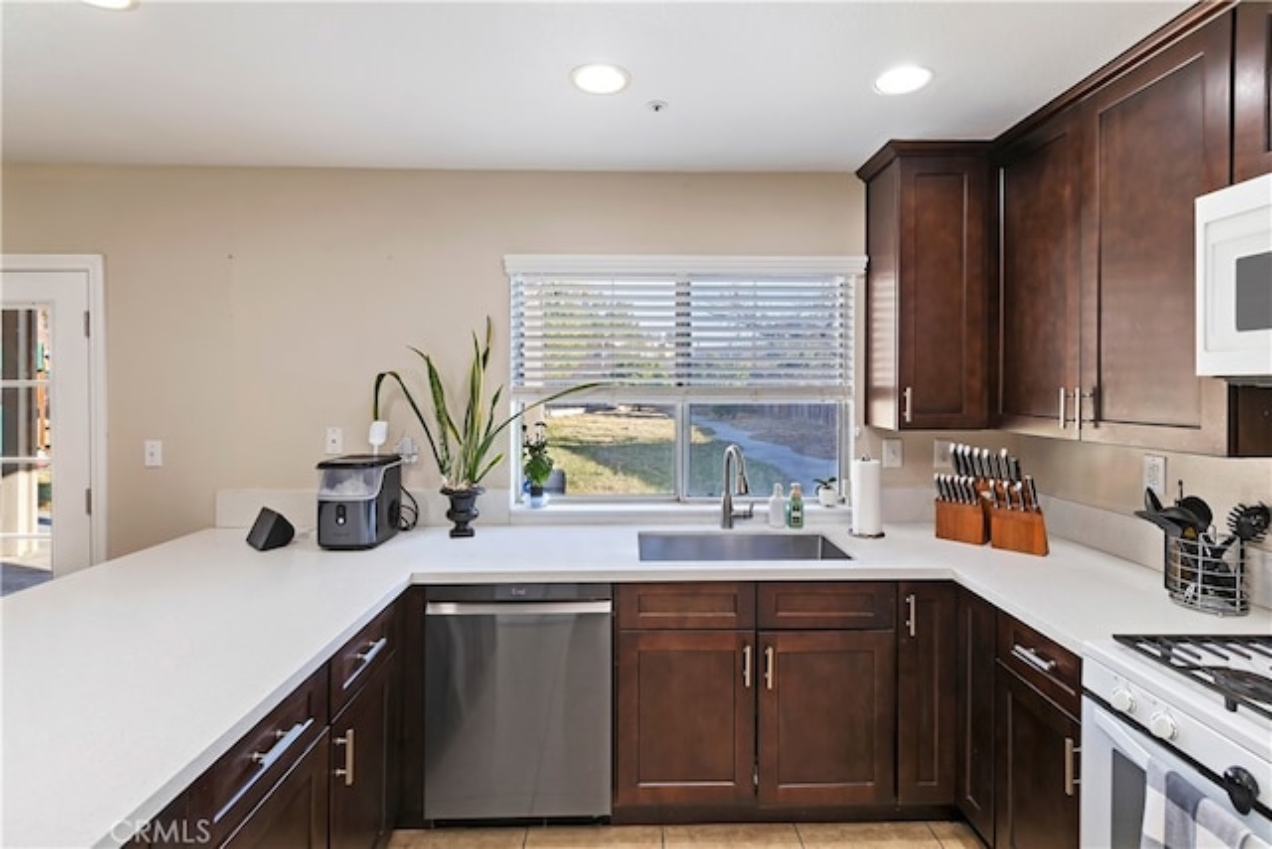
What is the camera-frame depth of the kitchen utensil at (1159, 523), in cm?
179.1
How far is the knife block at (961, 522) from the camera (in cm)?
248.0
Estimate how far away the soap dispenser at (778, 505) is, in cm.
271.9
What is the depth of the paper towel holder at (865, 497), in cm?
259.6
